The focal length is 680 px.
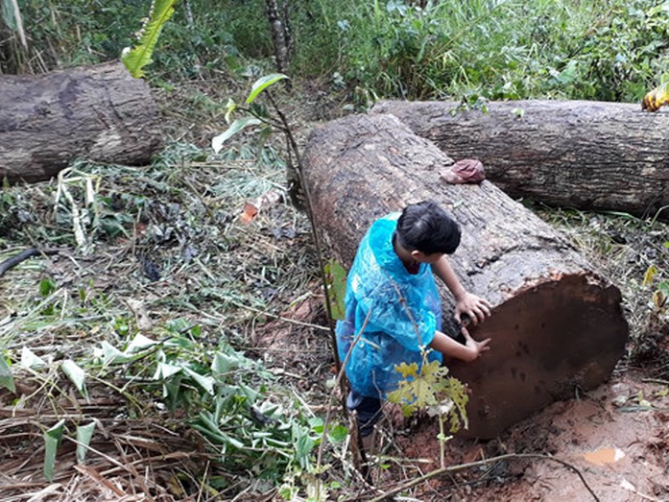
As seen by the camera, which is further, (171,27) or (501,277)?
(171,27)

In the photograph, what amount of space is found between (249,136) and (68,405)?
14.1 ft

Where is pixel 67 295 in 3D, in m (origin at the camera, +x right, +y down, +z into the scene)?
(-1.46, 0.24, 3.78)

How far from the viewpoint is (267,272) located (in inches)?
171

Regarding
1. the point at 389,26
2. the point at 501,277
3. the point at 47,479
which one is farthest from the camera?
the point at 389,26

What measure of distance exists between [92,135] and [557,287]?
404 centimetres

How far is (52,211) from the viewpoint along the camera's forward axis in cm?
485

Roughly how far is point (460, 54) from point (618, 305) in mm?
4155

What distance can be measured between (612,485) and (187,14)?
645cm

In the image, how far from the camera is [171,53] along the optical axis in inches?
281

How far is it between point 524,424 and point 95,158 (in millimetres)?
3947

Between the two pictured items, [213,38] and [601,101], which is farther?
[213,38]

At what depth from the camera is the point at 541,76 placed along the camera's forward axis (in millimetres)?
5604

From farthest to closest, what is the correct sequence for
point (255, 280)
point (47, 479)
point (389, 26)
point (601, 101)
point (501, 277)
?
point (389, 26)
point (601, 101)
point (255, 280)
point (501, 277)
point (47, 479)

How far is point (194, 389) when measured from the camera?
6.95 feet

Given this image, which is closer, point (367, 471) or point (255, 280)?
point (367, 471)

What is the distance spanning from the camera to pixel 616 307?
2.70 metres

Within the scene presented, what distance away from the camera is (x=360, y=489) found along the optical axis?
180 centimetres

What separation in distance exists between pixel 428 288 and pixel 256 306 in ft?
5.41

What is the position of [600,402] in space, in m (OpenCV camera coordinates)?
(1.12, 0.64, 2.82)

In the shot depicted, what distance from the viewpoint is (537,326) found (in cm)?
263

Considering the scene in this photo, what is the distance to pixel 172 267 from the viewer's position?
4367 millimetres

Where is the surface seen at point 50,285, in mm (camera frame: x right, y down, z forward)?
(-1316, 160, 3213)
